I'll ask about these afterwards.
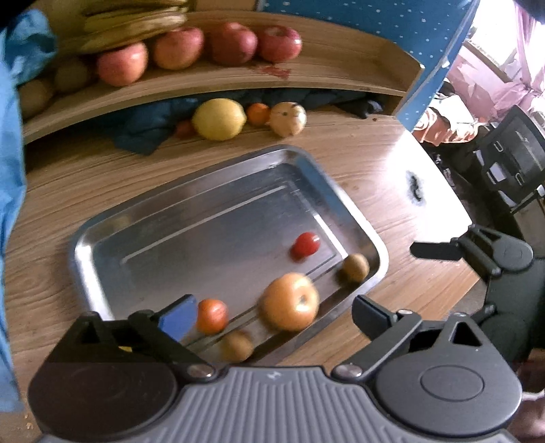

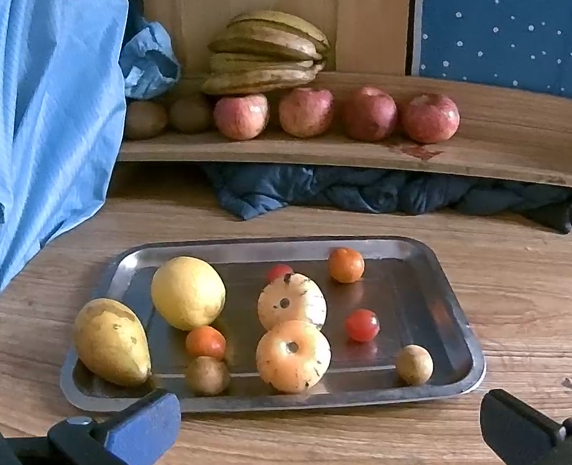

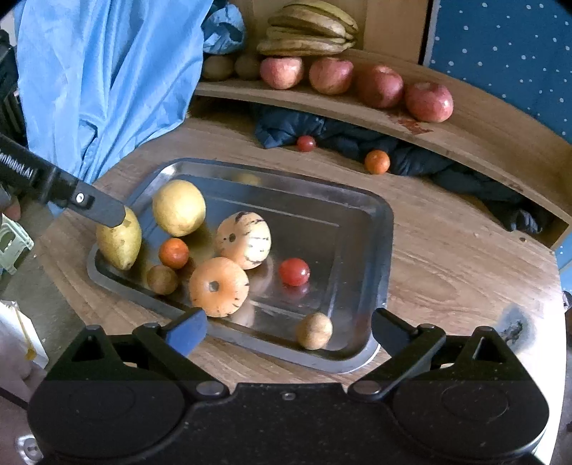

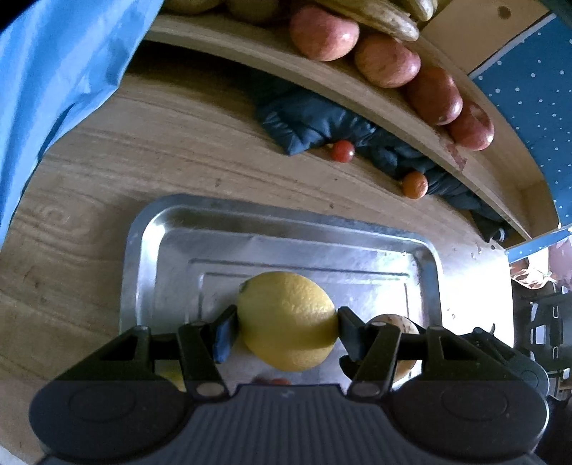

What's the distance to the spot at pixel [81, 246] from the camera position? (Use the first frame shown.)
19.1 cm
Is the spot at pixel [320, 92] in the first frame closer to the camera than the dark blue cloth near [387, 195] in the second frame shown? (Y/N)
Y
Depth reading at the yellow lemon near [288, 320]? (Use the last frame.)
12.3 cm
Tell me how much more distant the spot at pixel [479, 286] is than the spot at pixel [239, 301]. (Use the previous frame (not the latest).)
3.1 cm
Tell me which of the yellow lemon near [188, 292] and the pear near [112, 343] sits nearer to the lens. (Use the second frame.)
The pear
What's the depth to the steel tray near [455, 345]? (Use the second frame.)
32.0 cm
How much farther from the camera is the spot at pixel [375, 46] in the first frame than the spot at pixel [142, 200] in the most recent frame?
20.0 cm
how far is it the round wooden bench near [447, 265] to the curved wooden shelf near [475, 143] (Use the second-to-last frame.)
19.0 cm
